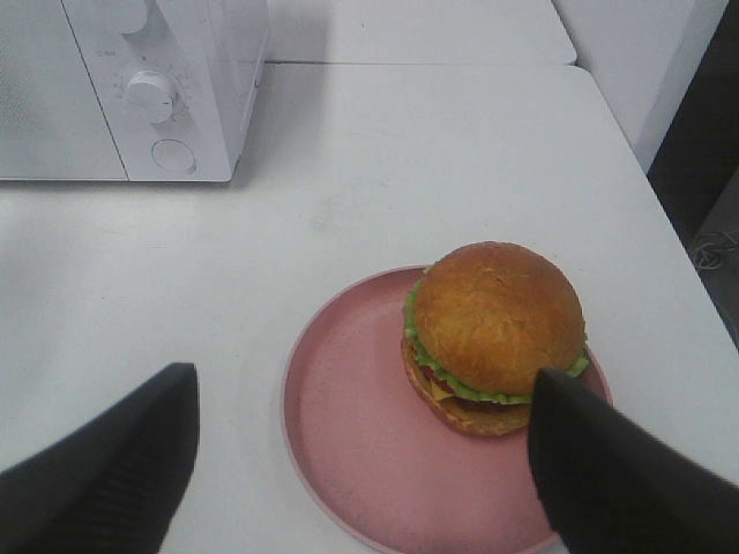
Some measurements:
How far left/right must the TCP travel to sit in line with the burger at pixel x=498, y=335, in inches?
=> 2.9 right
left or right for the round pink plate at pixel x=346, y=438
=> left
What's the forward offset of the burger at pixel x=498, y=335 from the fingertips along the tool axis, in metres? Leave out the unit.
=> 0.178
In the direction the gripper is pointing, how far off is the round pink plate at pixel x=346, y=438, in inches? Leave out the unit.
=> 7.8
